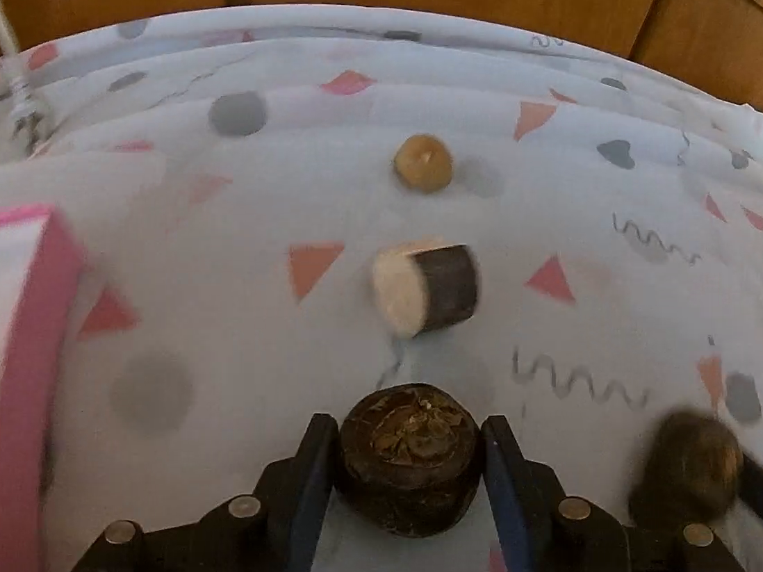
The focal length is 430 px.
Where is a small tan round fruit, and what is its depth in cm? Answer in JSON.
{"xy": [422, 162], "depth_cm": 18.4}
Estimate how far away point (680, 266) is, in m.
0.203
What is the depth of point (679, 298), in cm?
18.8
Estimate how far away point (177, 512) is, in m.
0.101
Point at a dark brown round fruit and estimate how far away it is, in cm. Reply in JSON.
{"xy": [407, 457], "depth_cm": 10.2}
